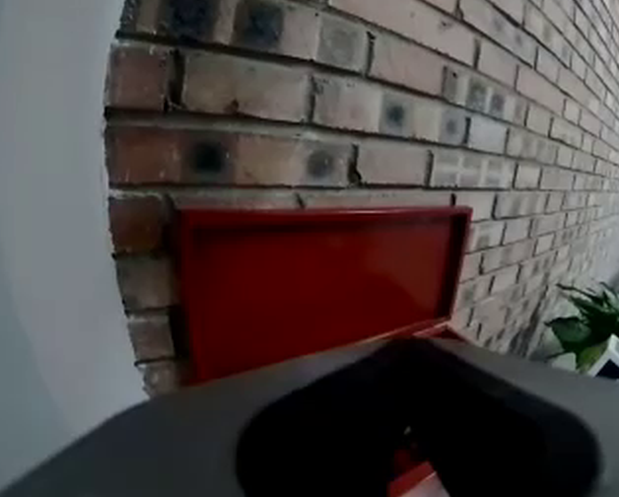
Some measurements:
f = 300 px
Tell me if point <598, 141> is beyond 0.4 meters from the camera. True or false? true
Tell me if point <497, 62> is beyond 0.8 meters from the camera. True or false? false
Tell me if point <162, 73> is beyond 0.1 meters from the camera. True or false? true
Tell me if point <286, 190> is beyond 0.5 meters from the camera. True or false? false
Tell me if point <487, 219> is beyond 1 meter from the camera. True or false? false
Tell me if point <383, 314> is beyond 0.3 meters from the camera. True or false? true
